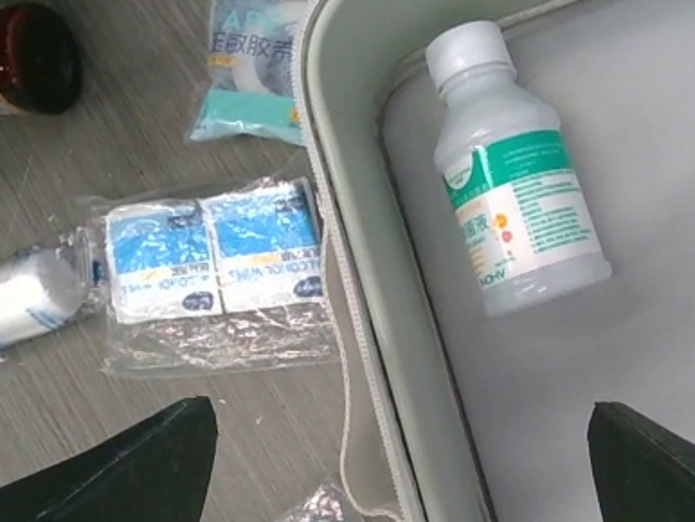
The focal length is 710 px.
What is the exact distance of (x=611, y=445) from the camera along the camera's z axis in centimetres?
12.9

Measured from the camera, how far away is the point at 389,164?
28.9 cm

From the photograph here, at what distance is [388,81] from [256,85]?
0.173 ft

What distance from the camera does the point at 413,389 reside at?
215 mm

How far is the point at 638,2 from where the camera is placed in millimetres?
269

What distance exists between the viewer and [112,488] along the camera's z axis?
0.331 feet

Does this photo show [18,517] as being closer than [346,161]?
Yes

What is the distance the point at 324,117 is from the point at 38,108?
0.541ft

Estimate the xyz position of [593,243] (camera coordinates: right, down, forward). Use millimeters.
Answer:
(84, -6, 236)

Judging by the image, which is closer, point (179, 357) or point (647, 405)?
point (647, 405)

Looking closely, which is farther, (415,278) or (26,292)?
(26,292)

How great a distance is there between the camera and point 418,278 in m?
0.279

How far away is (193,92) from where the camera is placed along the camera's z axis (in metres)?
0.326

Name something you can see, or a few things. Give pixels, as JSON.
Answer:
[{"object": "clear white-capped bottle", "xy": [519, 180]}]

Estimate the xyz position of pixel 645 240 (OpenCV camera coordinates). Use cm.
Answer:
(11.3, -0.8, 26.2)

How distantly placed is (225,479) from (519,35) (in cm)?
22.2

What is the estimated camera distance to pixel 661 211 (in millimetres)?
261

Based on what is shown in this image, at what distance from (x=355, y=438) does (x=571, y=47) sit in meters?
0.174
